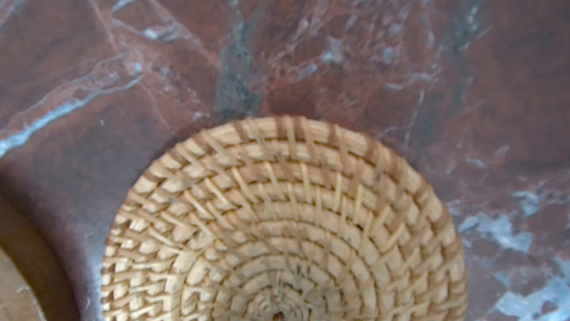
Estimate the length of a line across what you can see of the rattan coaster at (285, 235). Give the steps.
Physical size ~ 10.3 cm
Edges: (102, 281), (466, 281)
Size in pixels = 466 - 102 = 364 px
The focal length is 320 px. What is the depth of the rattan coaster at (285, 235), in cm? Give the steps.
Depth = focal length * physical size / size in pixels = 320 * 10.3 / 364 = 9.1 cm
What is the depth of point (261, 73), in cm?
7.9
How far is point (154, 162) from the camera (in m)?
0.08
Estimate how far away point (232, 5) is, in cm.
7.5
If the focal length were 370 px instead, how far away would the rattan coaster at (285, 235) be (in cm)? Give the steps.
Depth = focal length * physical size / size in pixels = 370 * 10.3 / 364 = 10.5 cm
